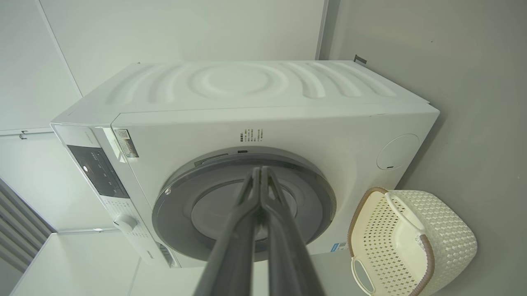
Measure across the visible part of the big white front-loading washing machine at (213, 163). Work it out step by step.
Real span ~ 74.8 cm
Edge pixels: (78, 167), (412, 159)
Span in pixels = sqrt((412 - 78)**2 + (167 - 159)**2) = 334 px
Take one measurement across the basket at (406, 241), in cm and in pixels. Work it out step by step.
Real span ~ 30.4 cm
Edge pixels: (348, 241), (476, 241)
Span in pixels = 476 - 348 = 128 px
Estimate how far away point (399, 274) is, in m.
0.532
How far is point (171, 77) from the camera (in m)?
0.498
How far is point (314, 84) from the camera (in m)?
0.472
